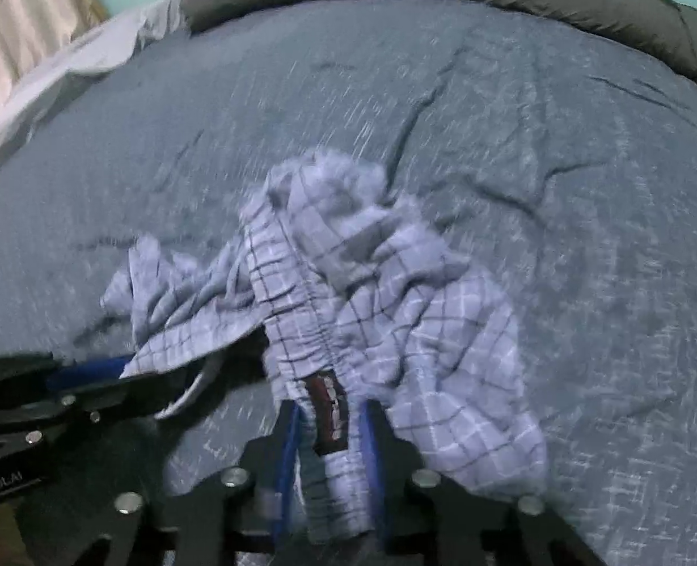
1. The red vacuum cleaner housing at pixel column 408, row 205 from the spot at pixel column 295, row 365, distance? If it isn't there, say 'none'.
none
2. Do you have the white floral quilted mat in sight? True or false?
false
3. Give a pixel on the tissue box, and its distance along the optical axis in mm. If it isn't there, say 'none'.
none
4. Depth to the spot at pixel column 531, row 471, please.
94mm
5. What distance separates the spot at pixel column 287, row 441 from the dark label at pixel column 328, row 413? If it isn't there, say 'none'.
25mm
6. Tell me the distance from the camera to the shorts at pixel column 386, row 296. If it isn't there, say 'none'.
119mm
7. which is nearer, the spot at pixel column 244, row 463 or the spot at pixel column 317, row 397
the spot at pixel column 244, row 463
